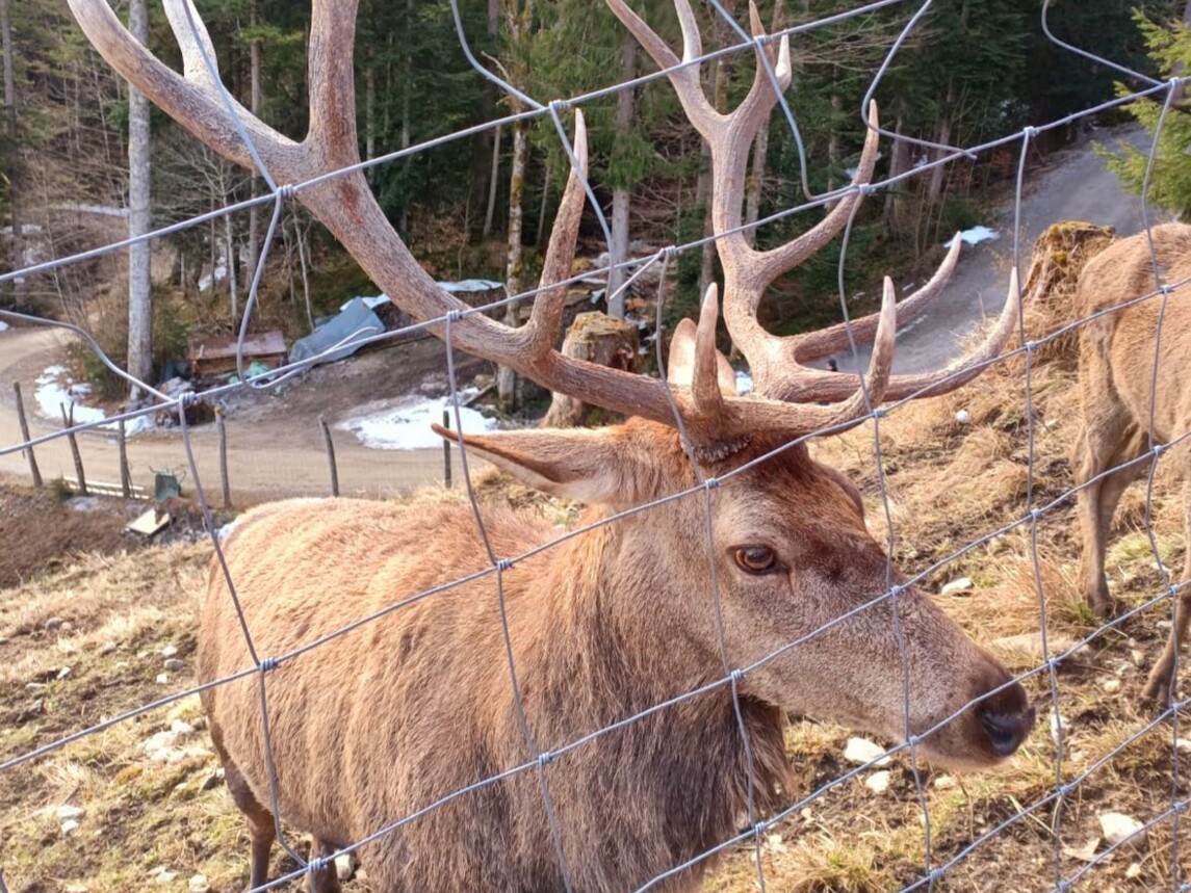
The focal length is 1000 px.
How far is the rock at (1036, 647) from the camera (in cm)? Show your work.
Endpoints: (999, 649), (1084, 643)
Real size ≈ 34.3 cm
Size in pixels = sqrt((1084 - 999)^2 + (649 - 643)^2) = 85 px
Distance = focal length * real size / size in pixels = 1000 * 34.3 / 85 = 403.5 cm
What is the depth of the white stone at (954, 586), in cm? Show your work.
Endpoints: (940, 592), (973, 582)
Real size ≈ 15.8 cm
Size in pixels = sqrt((973 - 940)^2 + (592 - 582)^2) = 34 px
Distance = focal length * real size / size in pixels = 1000 * 15.8 / 34 = 464.7 cm
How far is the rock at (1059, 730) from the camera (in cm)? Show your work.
Endpoints: (1058, 710), (1058, 747)
Real size ≈ 13.0 cm
Size in pixels = 747 - 710 = 37 px
Distance = focal length * real size / size in pixels = 1000 * 13.0 / 37 = 351.4 cm
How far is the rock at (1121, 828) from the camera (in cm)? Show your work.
Endpoints: (1100, 827), (1143, 827)
Real size ≈ 13.3 cm
Size in pixels = 1143 - 1100 = 43 px
Distance = focal length * real size / size in pixels = 1000 * 13.3 / 43 = 309.3 cm
